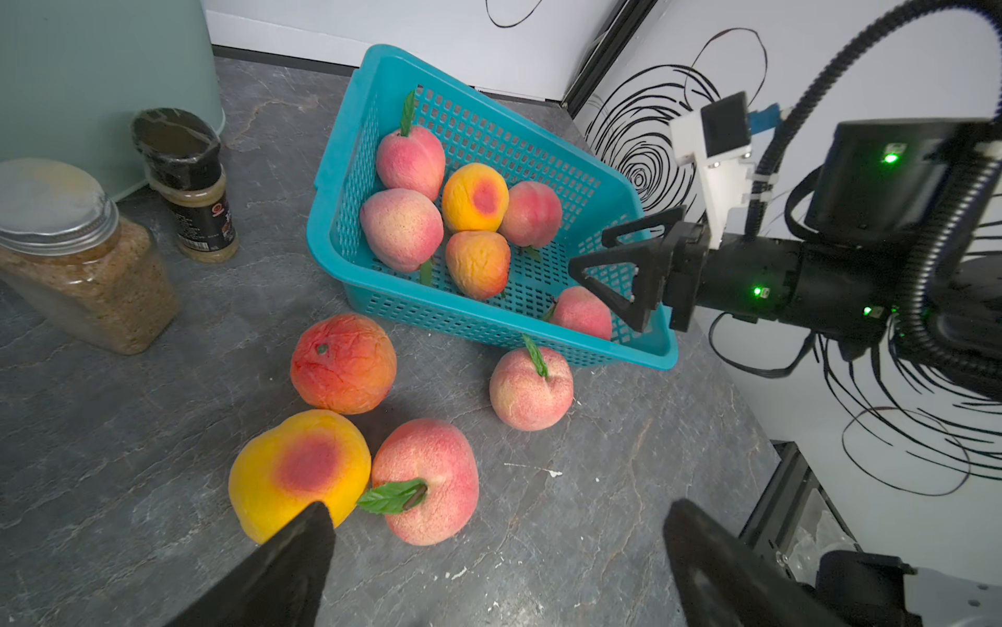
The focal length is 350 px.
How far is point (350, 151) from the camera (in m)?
0.268
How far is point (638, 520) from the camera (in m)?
0.381
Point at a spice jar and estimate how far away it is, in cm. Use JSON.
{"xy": [175, 140], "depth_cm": 20.6}
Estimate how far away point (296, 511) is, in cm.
19.5
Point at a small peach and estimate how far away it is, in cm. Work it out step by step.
Location: (478, 253)
Endpoints: (446, 265), (509, 265)
Size in the image = 509 - 446 = 63 px
True size ≈ 6.3 cm
Distance from the camera = focal length × true size / size in the image = 350 × 6.3 / 63 = 35.0 cm
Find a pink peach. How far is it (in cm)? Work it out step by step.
Location: (402, 218)
Endpoints: (374, 253), (427, 199)
Size in the image = √((427 - 374)² + (253 - 199)²) = 76 px
True size ≈ 6.6 cm
Distance from the camera = focal length × true size / size in the image = 350 × 6.6 / 76 = 30.4 cm
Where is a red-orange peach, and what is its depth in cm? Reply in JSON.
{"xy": [426, 451], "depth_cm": 23.8}
